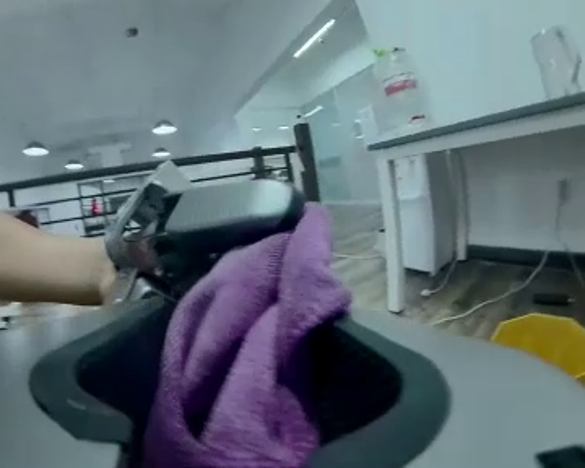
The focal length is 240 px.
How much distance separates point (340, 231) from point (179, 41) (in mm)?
3772

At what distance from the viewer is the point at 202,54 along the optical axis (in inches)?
134.06

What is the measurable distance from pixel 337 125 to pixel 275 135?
3.704 feet

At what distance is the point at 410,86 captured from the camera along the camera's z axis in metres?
1.241

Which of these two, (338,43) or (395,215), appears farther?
(338,43)

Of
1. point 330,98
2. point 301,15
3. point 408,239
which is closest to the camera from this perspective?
point 408,239

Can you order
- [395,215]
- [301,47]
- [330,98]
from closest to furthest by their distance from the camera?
[395,215], [301,47], [330,98]

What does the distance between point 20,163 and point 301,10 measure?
5.270m

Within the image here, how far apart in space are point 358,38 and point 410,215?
3018 mm

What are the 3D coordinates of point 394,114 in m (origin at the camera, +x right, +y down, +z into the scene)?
(0.635, -0.681, 1.354)

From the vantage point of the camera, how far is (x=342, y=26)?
9.139 ft

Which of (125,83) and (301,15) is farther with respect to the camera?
(125,83)

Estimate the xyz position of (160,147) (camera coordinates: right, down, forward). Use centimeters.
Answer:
(-256.9, -166.1, 411.9)

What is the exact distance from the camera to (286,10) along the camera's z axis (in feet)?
6.730

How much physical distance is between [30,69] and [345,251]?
493.0cm

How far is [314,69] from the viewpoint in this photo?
3.518m

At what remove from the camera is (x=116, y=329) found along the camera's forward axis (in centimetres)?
6.2

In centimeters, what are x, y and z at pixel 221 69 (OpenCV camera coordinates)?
(-117.6, -295.1, 363.6)

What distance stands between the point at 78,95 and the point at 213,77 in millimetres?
2551

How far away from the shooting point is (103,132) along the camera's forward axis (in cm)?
330.5

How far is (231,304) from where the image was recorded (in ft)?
0.292

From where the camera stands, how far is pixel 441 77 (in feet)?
4.092
